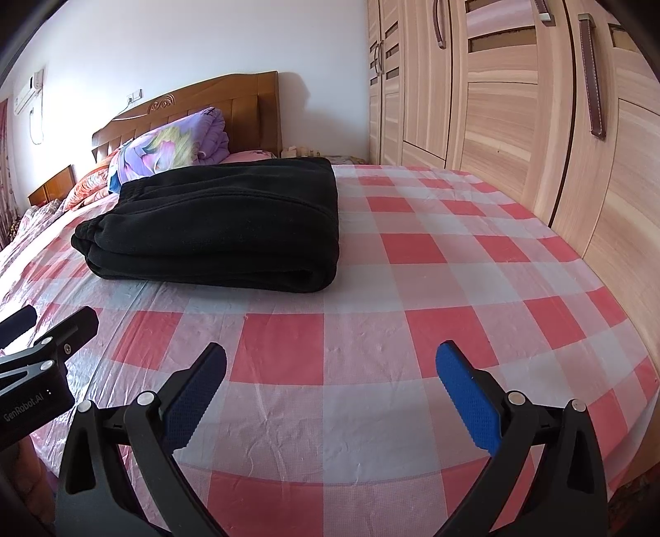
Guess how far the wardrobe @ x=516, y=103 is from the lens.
11.2 in
